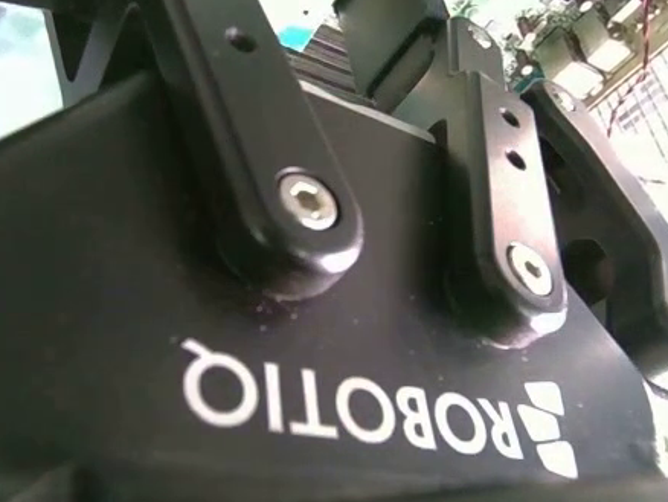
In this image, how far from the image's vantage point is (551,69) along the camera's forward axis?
0.33 m

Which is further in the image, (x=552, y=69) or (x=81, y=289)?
(x=552, y=69)

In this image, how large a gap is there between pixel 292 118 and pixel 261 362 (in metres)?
0.03

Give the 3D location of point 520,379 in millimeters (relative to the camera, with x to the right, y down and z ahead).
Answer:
(26, 18, 87)

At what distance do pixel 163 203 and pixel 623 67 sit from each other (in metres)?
0.30

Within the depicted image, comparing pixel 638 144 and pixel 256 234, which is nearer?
pixel 256 234

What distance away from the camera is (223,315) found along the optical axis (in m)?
0.07

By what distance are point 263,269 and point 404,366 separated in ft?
0.07

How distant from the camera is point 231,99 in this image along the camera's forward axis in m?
0.08

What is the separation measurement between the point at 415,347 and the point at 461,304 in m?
0.01

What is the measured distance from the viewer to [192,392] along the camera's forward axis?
0.195 feet

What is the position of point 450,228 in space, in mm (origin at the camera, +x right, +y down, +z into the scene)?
(18, -4, 96)

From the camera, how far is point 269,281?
0.07 meters

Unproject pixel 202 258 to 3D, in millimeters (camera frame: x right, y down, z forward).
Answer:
(-15, 1, 69)

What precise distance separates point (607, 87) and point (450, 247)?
26.6 cm

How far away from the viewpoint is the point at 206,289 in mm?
68

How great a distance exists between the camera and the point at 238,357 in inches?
2.55

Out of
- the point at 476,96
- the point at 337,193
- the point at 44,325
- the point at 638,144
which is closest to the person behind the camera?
the point at 44,325

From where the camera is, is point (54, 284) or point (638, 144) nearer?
point (54, 284)

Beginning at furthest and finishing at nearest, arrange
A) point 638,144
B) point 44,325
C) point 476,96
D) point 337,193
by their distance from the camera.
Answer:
1. point 638,144
2. point 476,96
3. point 337,193
4. point 44,325

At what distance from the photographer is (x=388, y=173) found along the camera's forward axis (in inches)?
3.82

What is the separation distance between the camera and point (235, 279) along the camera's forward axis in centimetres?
7.0

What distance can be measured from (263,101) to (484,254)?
37mm
